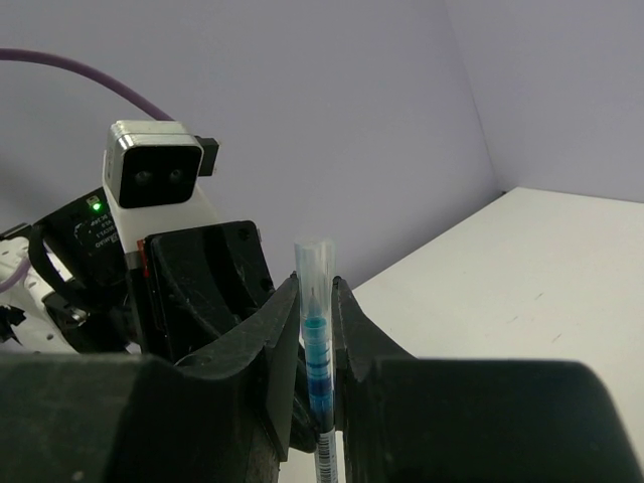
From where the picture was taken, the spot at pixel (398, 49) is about 76 cm away.
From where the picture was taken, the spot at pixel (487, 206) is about 85 cm away.
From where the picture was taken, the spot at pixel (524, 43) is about 66 cm away.
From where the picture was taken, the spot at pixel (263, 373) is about 7 cm away.
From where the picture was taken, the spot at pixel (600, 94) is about 60 cm away.
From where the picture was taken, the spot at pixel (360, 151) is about 78 cm away.
